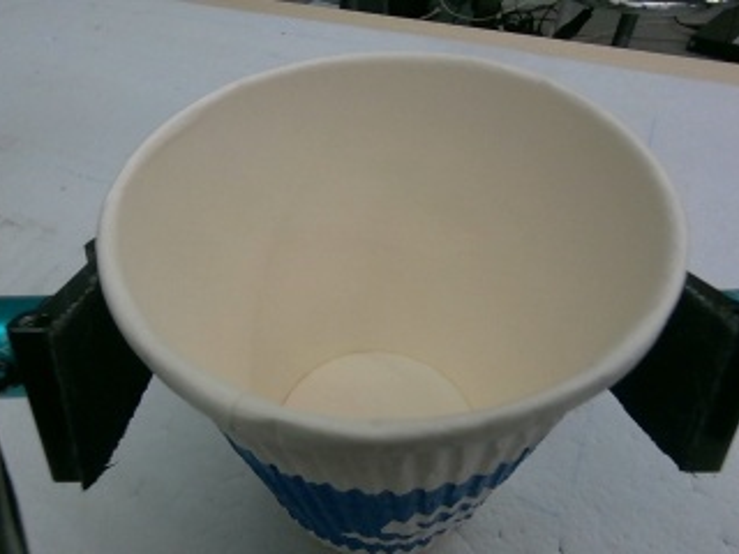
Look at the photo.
Which would the camera see as farther away: the cup @ (391,287) or pixel (726,285)?
=> Pixel (726,285).
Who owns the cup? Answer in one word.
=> Unknown
Please compute the straight-line distance between pixel (562,525) and the cup @ (391,287). No need to be exact. Say it as you would aloud.
=> Seventy-two millimetres.
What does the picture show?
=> An empty white and blue paper cup is between two black gripper fingers above a pale surface.
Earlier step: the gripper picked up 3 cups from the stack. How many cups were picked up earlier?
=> 3 cups
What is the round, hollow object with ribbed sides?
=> A paper cup
